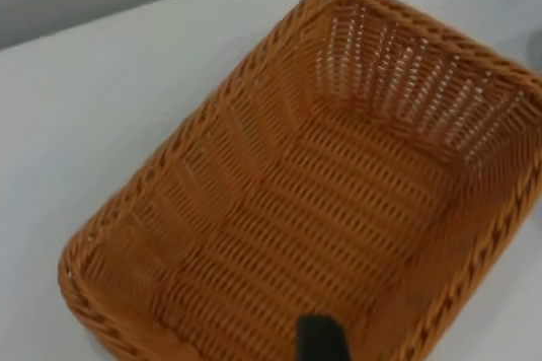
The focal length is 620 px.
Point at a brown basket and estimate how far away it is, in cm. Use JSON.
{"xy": [354, 178], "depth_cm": 47.3}
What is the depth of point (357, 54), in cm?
46.8
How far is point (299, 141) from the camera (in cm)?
48.8
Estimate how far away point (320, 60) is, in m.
0.474
